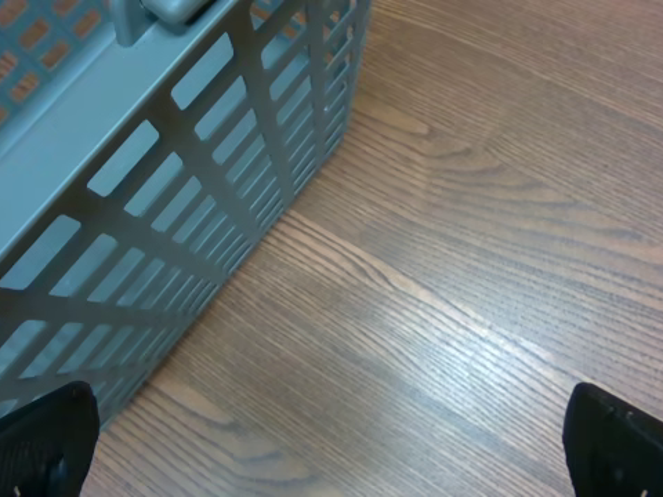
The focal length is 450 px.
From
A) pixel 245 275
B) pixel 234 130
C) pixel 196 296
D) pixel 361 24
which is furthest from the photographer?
pixel 245 275

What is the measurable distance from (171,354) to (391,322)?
0.174 meters

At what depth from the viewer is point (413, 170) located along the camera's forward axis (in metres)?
0.376

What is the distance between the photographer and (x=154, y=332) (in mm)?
255

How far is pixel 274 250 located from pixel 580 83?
29.8 cm

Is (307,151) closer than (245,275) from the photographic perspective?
Yes

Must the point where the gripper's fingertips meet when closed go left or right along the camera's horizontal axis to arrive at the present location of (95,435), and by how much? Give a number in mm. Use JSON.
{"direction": "left", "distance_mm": 45}

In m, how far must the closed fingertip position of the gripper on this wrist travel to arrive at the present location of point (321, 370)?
0.254

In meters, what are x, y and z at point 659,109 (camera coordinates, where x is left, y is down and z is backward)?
(-0.274, -0.116, -0.377)

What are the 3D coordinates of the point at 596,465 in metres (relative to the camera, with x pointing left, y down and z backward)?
(-0.047, 0.039, -0.080)

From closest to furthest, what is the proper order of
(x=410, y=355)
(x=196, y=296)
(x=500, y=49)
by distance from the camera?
(x=196, y=296), (x=410, y=355), (x=500, y=49)

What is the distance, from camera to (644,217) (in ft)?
1.169

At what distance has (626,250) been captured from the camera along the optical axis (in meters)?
0.351

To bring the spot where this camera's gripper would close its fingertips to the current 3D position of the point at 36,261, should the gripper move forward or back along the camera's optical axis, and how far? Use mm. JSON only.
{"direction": "forward", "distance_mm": 34}

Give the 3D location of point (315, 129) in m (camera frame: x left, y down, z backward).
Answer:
(0.010, -0.071, -0.266)

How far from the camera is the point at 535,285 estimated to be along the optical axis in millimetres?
348

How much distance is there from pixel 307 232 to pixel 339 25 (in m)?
0.191

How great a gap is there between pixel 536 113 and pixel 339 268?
0.701ft

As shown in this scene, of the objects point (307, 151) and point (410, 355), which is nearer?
point (307, 151)

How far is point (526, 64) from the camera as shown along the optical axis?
39.4 cm

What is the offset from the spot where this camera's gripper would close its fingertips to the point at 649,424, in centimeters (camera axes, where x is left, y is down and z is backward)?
(-5.3, -0.6, 2.4)

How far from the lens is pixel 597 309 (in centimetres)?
34.2

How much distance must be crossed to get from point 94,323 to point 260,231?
13.9 centimetres

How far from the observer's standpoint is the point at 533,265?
35.2 cm

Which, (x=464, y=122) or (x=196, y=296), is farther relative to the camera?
(x=464, y=122)

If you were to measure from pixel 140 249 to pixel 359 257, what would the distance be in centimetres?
21.0

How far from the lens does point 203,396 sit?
0.343 m
